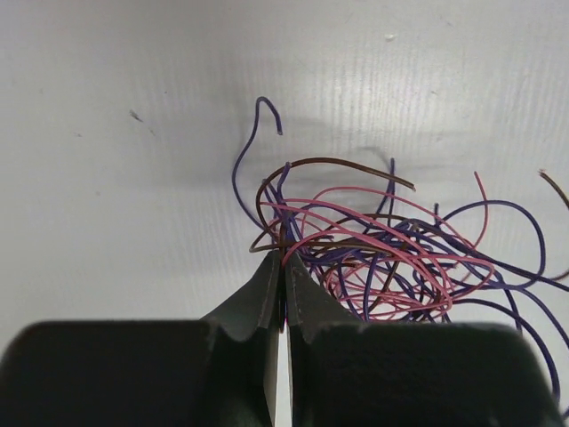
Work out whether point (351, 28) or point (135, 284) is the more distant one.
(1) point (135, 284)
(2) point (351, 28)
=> (1)
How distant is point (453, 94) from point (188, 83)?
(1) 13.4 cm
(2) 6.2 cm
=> (1)
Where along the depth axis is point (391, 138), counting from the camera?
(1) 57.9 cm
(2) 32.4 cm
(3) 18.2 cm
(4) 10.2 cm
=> (3)
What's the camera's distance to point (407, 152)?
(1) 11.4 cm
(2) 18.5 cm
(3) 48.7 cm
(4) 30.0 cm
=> (2)
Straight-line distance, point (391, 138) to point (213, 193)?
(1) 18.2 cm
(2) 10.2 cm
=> (2)
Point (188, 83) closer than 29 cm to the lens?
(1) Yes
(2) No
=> (1)
